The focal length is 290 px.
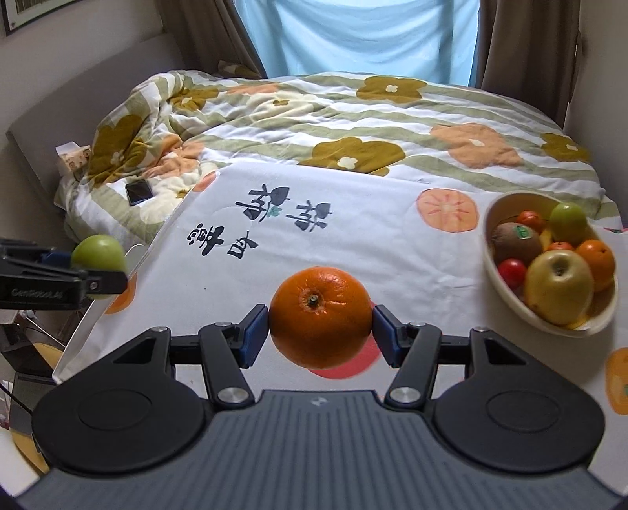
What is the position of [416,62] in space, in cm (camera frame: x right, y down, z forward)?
(50.9, -92.0, 124.9)

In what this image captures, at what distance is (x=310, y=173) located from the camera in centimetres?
40.5

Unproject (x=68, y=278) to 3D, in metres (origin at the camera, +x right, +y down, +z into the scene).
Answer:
(-0.143, 0.022, 0.122)

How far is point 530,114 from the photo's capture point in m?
0.875

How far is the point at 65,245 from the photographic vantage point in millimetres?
902

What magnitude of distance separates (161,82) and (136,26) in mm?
665

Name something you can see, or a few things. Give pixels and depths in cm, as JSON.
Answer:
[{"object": "bowl", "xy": [519, 305], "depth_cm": 20.2}, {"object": "orange", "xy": [321, 317], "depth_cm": 12.0}, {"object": "printed cloth", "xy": [392, 251], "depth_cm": 29.8}]

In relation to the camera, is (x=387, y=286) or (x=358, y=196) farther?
(x=358, y=196)

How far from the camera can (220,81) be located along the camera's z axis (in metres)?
1.213

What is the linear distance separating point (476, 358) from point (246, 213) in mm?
328

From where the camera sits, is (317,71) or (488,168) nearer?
(488,168)

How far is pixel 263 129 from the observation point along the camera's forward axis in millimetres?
914

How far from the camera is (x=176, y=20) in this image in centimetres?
117.0

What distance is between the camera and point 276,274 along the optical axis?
29.3 cm

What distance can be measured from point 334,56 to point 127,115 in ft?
3.550

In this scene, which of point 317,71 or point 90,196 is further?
point 317,71

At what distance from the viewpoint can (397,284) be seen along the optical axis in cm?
27.2

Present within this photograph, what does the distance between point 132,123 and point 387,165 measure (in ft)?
2.791
